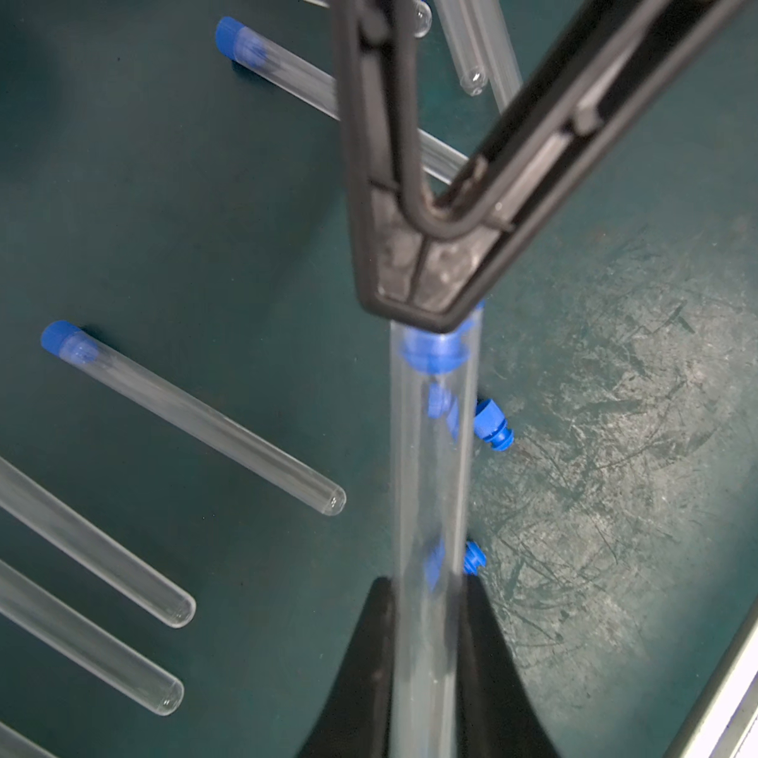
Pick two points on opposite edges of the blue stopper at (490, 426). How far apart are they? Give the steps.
Physical span ~ 2.4 cm
Opposite edges: (478, 401), (502, 450)
Span in the image = sqrt((502 - 478)**2 + (450 - 401)**2) = 55 px
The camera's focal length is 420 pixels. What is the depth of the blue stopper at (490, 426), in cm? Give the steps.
Distance from the camera = focal length * physical span / span in the image = 420 * 2.4 / 55 = 18.3 cm
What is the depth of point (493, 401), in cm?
20.0
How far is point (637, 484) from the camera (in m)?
0.197
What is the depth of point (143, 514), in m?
0.203
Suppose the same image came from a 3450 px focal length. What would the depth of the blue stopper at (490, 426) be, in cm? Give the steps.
Distance from the camera = focal length * physical span / span in the image = 3450 * 2.4 / 55 = 150.5 cm
